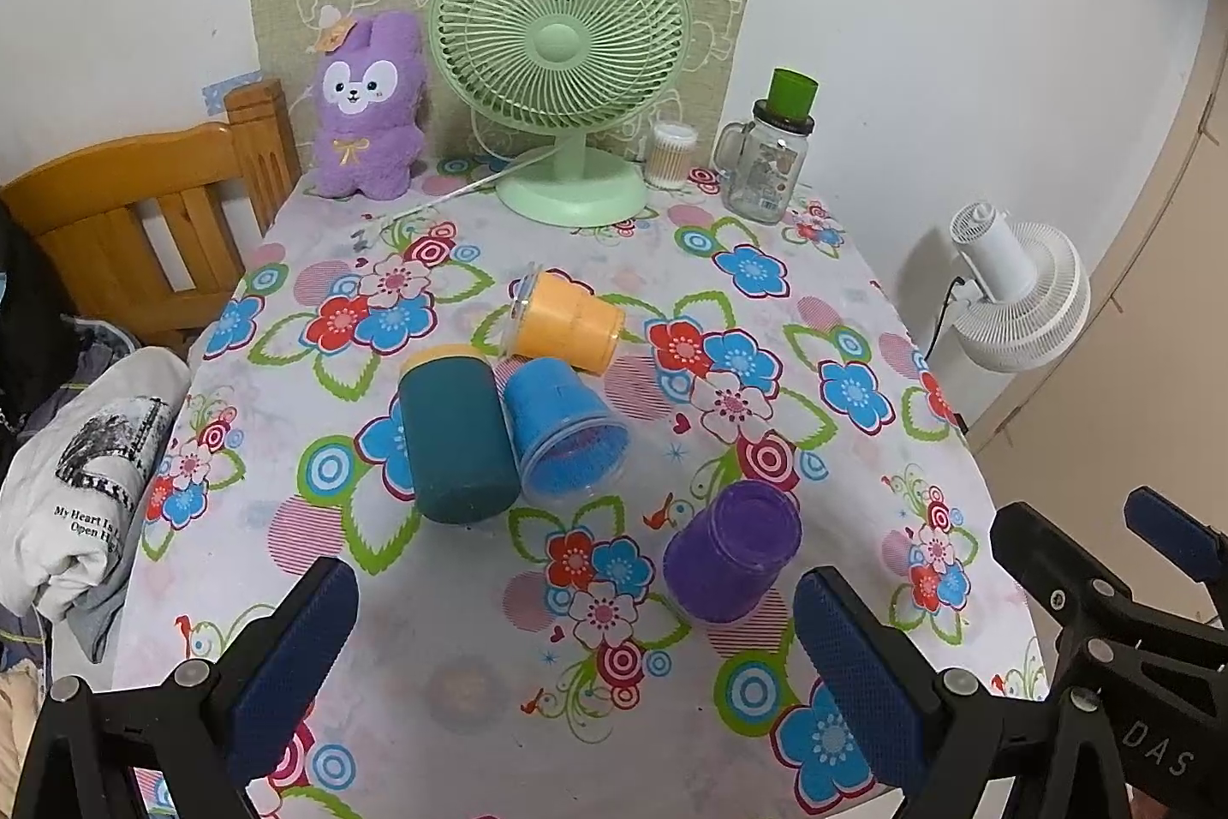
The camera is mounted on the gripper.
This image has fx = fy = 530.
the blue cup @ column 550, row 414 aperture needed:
0.066 metres
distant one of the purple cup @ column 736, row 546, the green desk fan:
The green desk fan
